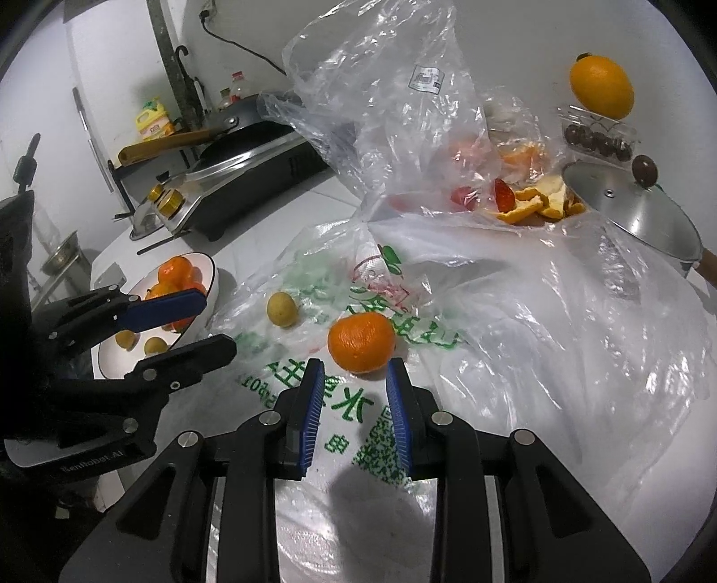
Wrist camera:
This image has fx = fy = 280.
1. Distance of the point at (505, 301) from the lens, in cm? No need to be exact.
approx. 12 centimetres
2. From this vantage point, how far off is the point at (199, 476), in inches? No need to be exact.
approx. 2 inches
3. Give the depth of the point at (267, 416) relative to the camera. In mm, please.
approx. 78 millimetres
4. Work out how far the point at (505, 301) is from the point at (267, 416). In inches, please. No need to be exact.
approx. 5 inches
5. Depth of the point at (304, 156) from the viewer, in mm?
approx. 398 millimetres
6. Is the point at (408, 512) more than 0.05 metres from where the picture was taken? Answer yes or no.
yes
